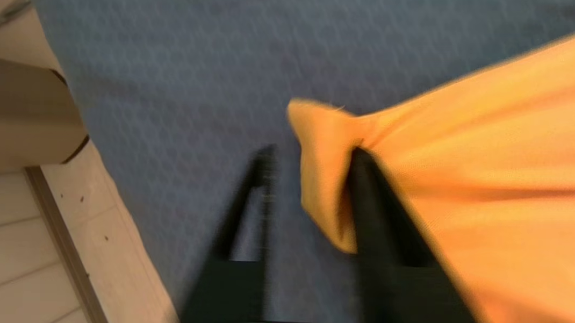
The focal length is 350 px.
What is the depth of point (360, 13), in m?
0.134
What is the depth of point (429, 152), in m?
0.127
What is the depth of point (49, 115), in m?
0.820
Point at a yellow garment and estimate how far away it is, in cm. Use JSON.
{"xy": [496, 151], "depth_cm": 12.4}
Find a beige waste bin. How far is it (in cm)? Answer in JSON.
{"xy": [16, 130], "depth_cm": 74.1}
